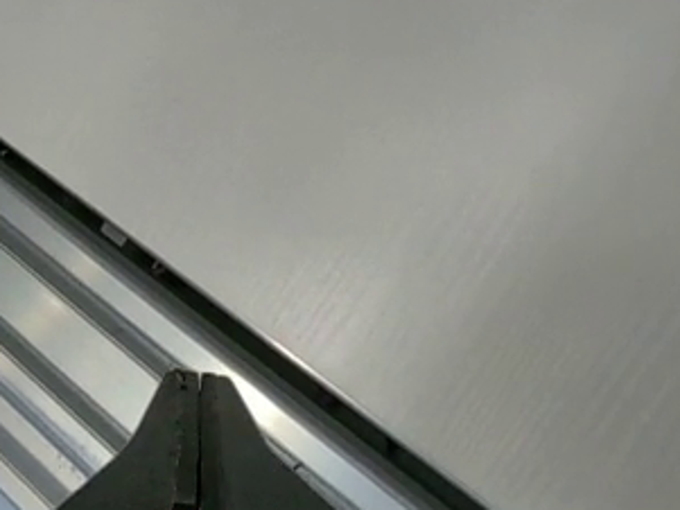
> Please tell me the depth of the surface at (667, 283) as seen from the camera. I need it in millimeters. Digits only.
233
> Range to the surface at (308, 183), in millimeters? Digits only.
267
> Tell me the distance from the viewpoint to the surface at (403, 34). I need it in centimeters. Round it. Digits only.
26
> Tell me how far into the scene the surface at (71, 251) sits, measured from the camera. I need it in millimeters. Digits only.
293
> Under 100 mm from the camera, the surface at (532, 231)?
No.
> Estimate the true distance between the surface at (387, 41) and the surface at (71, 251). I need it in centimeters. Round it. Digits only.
12
